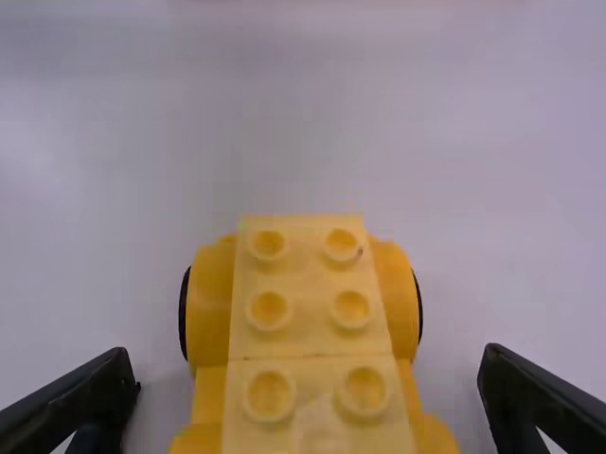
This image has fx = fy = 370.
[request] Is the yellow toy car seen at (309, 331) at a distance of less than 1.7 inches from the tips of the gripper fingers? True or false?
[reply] True.
